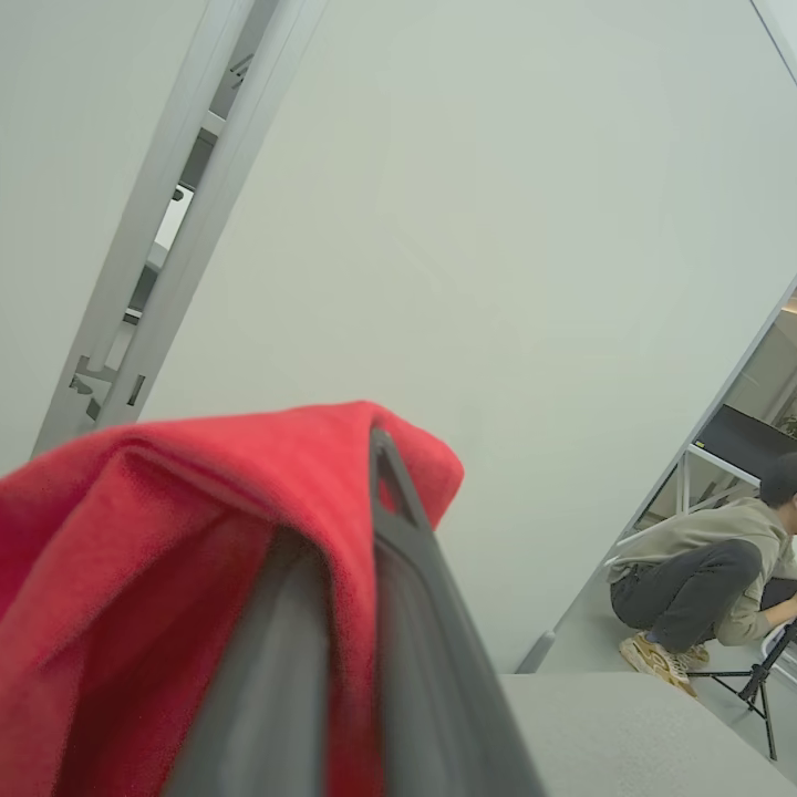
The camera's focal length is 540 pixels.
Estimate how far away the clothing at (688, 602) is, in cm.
164.6
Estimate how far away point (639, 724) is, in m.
0.641
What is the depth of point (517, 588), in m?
1.041
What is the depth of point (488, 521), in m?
0.913
